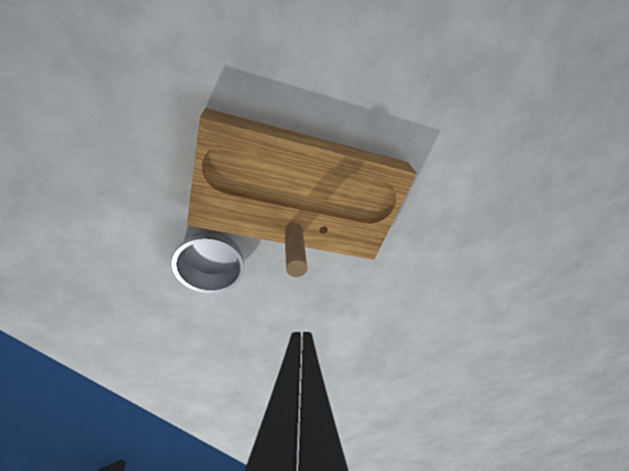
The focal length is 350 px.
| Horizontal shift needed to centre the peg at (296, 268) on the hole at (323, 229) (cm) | 3 |
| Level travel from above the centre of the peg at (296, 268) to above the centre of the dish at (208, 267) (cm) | 9 |
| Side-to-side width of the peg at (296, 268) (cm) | 2 |
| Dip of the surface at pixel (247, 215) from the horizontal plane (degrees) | 0 |
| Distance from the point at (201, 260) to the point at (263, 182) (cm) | 12 |
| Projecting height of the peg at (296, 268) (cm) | 6 |
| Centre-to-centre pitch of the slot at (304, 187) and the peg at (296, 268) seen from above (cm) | 5 |
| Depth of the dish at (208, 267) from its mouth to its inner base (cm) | 2 |
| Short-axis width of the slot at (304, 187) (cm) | 5 |
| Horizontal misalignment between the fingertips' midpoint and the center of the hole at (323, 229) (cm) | 5 |
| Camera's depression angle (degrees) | 55 |
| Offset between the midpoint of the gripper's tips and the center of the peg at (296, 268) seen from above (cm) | 4 |
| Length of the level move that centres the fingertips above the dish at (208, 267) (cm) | 12 |
